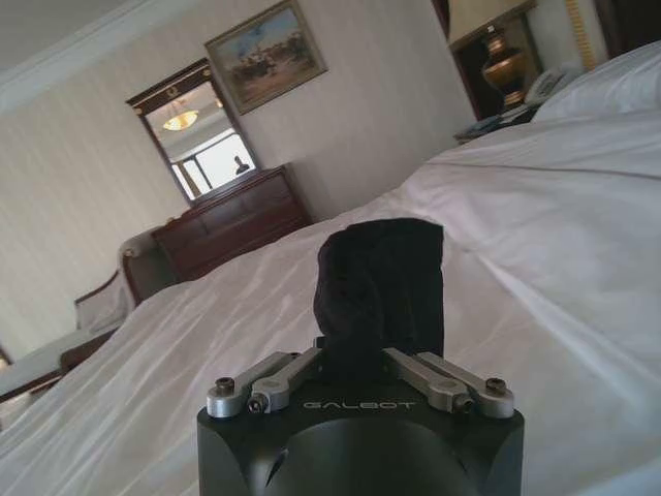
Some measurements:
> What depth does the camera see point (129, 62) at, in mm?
About 3204 millimetres.
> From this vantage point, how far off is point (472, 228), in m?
About 0.653 metres.
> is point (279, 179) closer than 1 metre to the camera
Nope.
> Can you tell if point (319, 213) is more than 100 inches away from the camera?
Yep.
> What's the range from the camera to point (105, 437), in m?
About 0.632 metres.
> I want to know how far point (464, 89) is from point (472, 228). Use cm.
About 302.2 centimetres.
